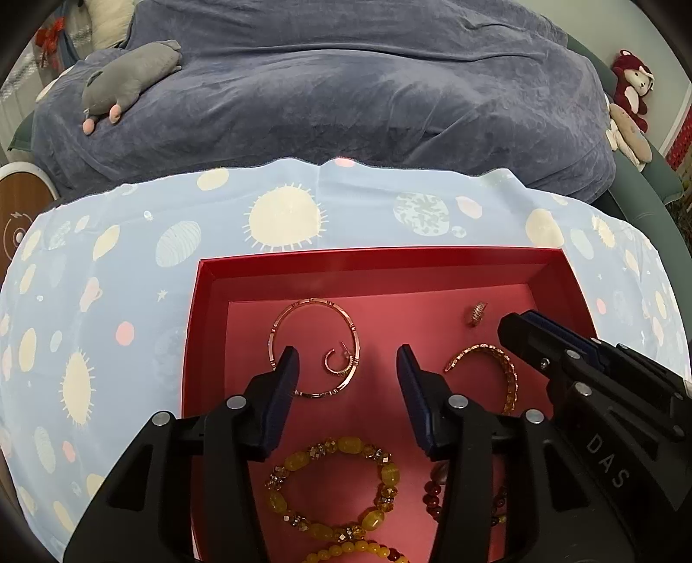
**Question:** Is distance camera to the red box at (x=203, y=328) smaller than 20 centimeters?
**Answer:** Yes.

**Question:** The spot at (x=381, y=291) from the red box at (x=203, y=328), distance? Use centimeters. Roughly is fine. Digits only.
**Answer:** 11

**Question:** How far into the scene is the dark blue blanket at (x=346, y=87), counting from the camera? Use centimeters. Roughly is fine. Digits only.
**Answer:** 51

